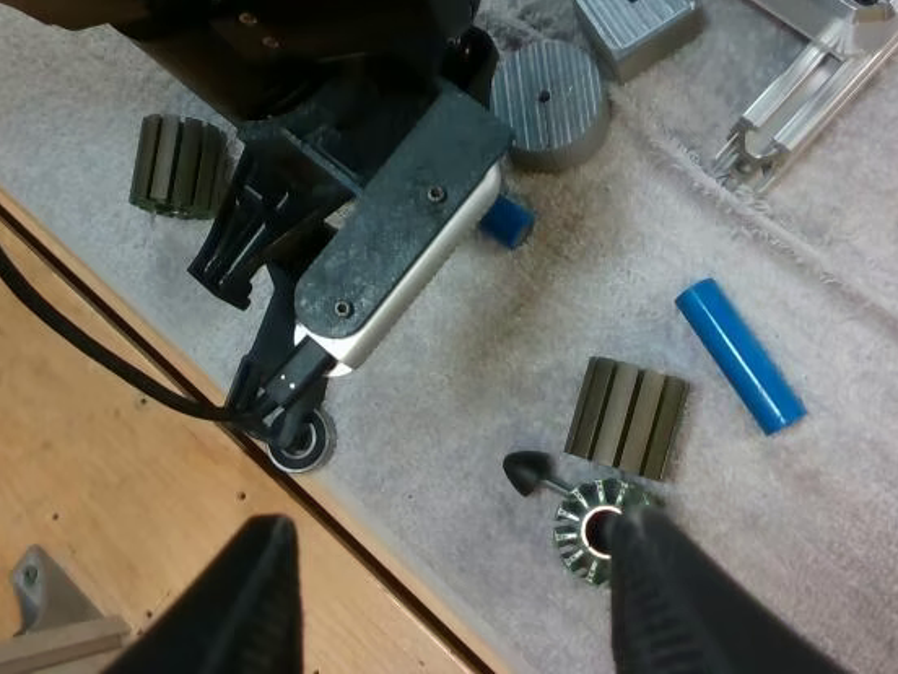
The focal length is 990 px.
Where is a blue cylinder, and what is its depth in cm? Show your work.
Position in the image: (721, 328)
Edge pixels: (693, 287), (788, 425)
Size in the image = √((788 − 693)² + (425 − 287)²) = 168 px
Real size ≈ 6.4 cm
Distance = focal length × real size / size in the image = 990 × 6.4 / 168 = 37.7 cm
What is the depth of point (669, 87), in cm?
43.5
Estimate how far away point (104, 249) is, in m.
0.50
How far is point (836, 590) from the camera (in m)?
0.38
